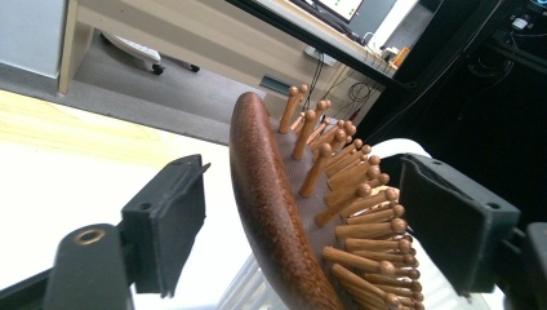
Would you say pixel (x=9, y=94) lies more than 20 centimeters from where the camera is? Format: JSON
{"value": true}

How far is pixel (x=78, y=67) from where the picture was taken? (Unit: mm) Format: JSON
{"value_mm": 1327}

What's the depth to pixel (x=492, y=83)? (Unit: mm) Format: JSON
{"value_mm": 1186}

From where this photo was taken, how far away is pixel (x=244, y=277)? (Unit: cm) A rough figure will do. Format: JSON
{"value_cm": 15}

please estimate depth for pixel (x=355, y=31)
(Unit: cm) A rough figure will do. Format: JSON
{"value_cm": 156}

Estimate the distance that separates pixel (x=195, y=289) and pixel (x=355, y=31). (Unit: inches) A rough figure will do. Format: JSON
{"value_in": 65}

